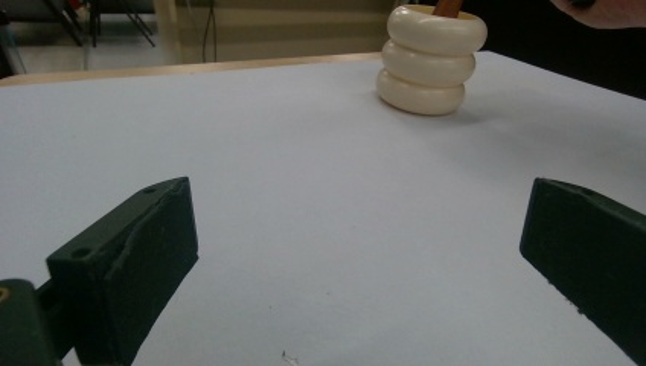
(1) What's the depth of the cup at x=430, y=63 in this frame? (in cm)
Solution: 33.7
(2) With point x=377, y=282 as zero, what's the depth of point x=323, y=156? (in cm)
Solution: 10.2
(3) Report the depth value at point x=319, y=298. (in cm)
Solution: 17.0
